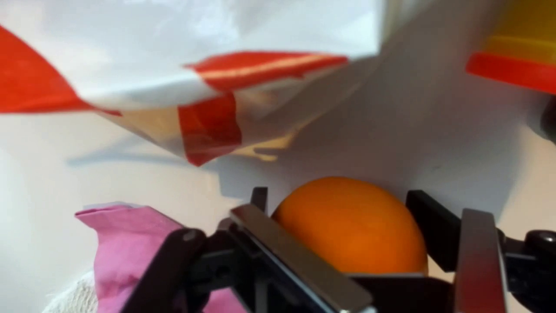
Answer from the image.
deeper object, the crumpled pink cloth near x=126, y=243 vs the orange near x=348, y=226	crumpled pink cloth
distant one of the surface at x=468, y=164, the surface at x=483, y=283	surface at x=468, y=164
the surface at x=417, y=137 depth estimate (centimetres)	16
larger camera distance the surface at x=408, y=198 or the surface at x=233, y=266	surface at x=408, y=198
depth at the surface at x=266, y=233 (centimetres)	10
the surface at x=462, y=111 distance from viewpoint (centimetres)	15
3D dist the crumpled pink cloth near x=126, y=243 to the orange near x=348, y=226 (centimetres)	17
